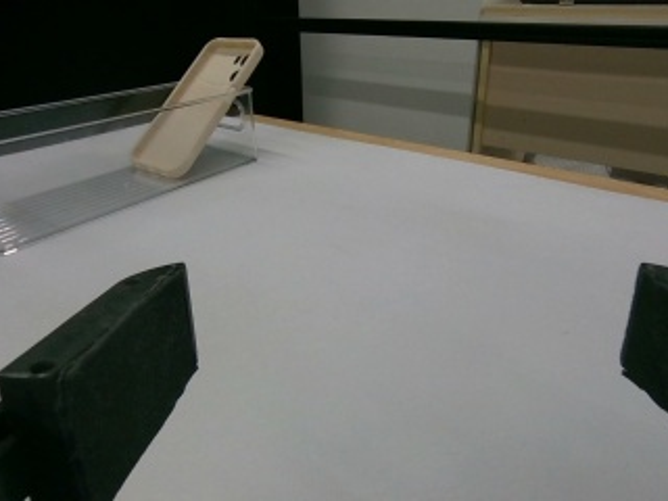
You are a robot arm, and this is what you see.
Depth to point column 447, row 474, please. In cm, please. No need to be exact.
16 cm
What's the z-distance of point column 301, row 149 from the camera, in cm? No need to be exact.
53 cm
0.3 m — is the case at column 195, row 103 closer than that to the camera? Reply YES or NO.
NO
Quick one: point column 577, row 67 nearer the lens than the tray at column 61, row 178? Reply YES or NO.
NO
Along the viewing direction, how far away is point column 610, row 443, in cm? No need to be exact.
17 cm
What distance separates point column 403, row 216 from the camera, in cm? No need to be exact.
36 cm
